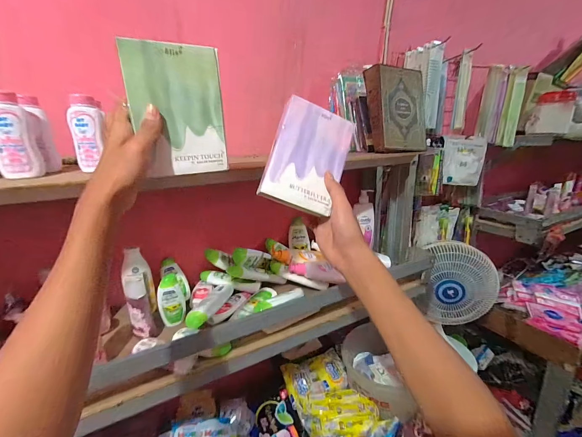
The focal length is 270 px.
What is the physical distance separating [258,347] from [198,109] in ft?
1.591

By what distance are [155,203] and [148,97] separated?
0.518 meters

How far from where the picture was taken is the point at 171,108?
329 mm

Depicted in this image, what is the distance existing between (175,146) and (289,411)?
794 millimetres

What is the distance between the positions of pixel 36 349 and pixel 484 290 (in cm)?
120.9

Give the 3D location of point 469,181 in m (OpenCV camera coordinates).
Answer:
(0.690, -0.142, 1.038)

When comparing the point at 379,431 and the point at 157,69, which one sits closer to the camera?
the point at 157,69

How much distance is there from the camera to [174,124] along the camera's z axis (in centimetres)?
33.7

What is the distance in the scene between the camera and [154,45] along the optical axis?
30.5 cm

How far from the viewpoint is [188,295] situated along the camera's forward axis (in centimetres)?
69.4

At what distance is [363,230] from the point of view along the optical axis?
0.865 metres

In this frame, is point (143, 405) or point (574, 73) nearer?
point (143, 405)

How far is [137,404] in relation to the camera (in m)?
0.440

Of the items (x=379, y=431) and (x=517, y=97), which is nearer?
(x=379, y=431)

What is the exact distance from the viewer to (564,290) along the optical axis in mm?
1181

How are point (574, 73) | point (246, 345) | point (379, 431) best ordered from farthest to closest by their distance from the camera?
1. point (574, 73)
2. point (379, 431)
3. point (246, 345)

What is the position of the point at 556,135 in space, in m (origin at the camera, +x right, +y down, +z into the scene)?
(0.927, -0.289, 0.939)

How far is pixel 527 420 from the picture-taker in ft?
4.030

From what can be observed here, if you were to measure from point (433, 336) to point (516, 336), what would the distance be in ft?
4.050

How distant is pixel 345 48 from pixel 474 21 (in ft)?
4.254

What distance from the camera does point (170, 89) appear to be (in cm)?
32.3

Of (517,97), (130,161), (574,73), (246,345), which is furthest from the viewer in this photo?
(574,73)

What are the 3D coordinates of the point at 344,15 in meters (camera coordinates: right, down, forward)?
(0.161, -0.609, 0.808)
